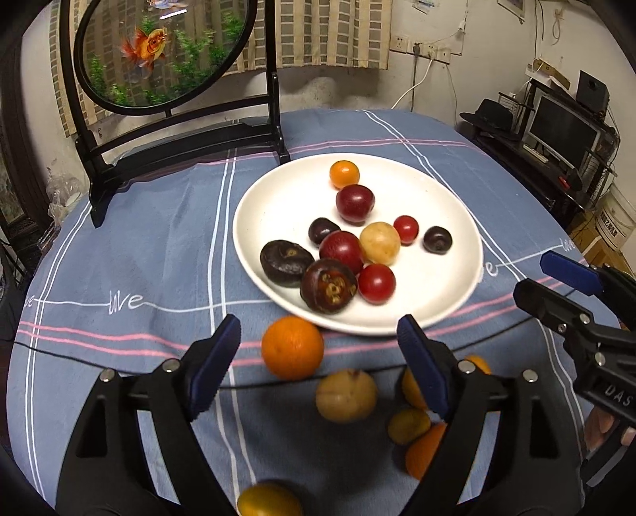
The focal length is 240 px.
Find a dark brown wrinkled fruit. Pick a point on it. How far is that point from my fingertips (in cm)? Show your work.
Where the fingertips would meet: pixel (317, 315), depth ~ 13.1 cm
Dark brown wrinkled fruit: pixel (328, 285), depth ~ 17.3 cm
Ahead = object depth - fingertip depth = 17.3 - 13.1 = 4.2 cm
Right of the fingertips ~ 0.8 cm
Down from the fingertips ~ -1.1 cm
Total distance = sqrt(ahead**2 + right**2 + down**2) = sqrt(4.2**2 + 0.8**2 + (-1.1)**2) = 4.4 cm
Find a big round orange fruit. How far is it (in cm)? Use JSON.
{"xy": [292, 346], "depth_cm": 14.7}
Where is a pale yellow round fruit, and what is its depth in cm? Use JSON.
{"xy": [380, 243], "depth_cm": 20.5}
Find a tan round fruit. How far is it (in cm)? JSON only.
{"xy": [346, 395], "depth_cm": 13.1}
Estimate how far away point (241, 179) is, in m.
0.337
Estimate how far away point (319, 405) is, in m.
0.135
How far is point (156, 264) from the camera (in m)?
0.227
